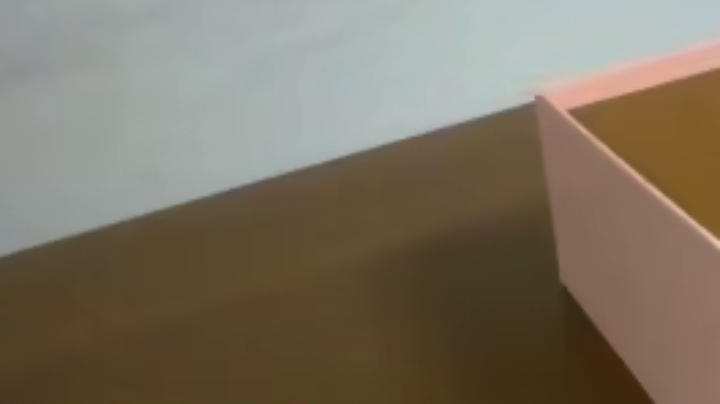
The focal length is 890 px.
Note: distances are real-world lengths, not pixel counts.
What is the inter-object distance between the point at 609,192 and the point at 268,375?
0.190 m

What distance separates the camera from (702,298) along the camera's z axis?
273 mm

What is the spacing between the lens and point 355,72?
0.612 meters

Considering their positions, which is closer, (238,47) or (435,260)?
(435,260)

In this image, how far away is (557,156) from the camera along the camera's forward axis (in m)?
0.386

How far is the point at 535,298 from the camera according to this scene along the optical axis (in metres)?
0.431

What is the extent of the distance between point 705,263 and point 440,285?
0.208 m

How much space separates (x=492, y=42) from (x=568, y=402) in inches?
12.80

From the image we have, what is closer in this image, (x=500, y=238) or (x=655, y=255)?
(x=655, y=255)

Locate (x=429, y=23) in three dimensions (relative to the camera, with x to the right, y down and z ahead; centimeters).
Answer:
(4.8, -12.1, 60.7)

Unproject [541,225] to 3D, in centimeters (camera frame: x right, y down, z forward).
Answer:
(10.2, 1.3, 49.1)

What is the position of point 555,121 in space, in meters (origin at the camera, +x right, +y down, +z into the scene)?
(0.083, -0.034, 0.375)

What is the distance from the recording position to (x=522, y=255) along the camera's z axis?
46.9 cm

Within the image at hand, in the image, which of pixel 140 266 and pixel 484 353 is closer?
pixel 484 353

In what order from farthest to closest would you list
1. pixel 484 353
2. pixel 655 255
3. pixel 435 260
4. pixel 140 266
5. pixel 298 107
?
pixel 298 107, pixel 140 266, pixel 435 260, pixel 484 353, pixel 655 255

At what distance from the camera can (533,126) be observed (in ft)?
1.992

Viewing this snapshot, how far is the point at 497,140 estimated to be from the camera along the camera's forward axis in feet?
1.976

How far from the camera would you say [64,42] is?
22.46 inches

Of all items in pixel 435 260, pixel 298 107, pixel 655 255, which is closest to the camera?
pixel 655 255

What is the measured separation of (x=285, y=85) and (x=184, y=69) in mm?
67

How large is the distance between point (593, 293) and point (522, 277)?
0.062 meters

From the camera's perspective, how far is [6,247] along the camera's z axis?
618mm

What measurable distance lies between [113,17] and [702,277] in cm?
42.1
